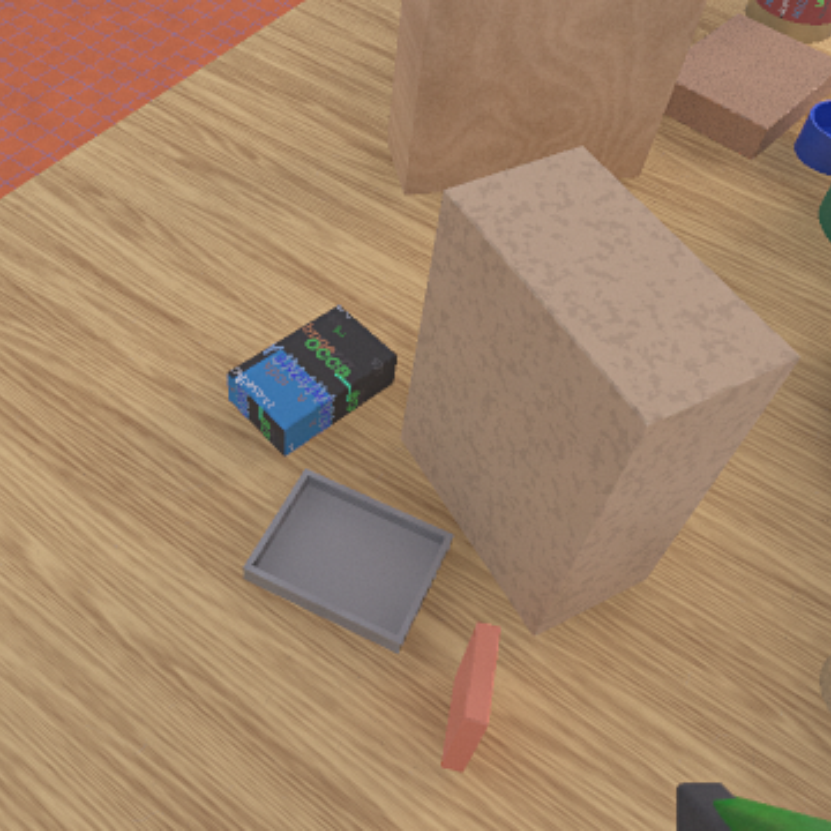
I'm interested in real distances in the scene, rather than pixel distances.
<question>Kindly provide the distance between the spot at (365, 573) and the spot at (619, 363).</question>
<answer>17.0 centimetres</answer>
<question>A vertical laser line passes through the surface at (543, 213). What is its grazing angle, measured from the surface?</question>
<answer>90 degrees</answer>
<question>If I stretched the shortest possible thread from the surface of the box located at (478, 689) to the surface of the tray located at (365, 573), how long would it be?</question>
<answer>2.5 centimetres</answer>
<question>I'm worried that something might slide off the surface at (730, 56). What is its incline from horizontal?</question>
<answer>0 degrees</answer>
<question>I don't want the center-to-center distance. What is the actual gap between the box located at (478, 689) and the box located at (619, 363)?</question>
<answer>3.4 centimetres</answer>
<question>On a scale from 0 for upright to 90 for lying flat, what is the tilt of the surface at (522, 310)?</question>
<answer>0 degrees</answer>
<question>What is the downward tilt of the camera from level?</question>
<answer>53 degrees</answer>
